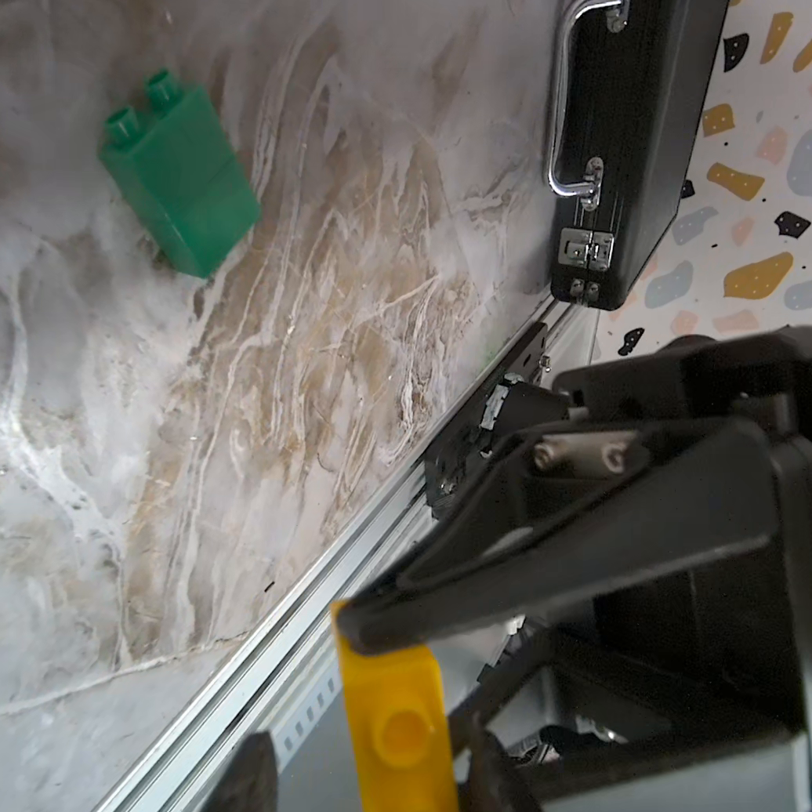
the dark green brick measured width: 0.035 m
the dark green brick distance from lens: 0.154 m
